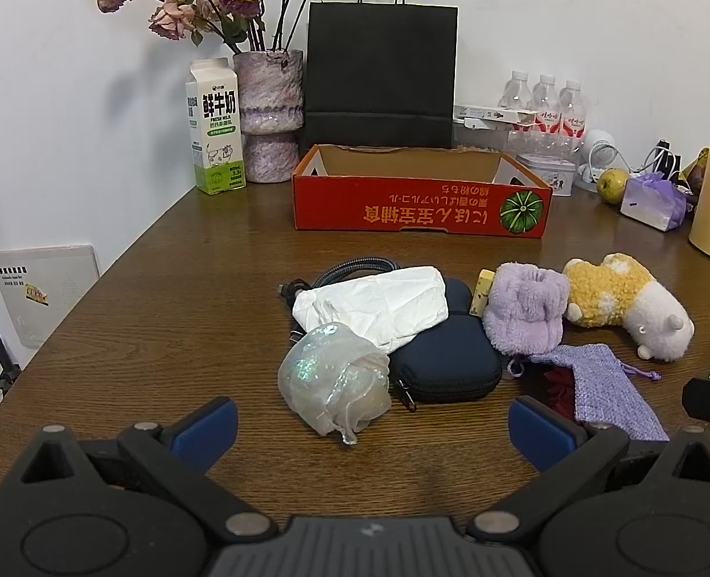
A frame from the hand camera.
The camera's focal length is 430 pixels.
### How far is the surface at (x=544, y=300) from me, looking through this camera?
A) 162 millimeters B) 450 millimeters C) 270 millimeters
C

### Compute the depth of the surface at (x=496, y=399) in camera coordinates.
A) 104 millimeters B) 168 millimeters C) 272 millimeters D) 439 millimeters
C

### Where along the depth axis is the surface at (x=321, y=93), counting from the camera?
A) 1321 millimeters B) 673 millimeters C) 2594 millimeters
B

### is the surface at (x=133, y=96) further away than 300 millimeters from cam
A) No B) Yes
B

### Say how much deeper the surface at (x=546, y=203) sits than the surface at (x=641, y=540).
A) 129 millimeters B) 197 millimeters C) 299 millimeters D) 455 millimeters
D

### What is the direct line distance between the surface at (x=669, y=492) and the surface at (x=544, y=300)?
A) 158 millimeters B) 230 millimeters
B

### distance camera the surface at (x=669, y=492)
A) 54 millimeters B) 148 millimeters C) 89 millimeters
A

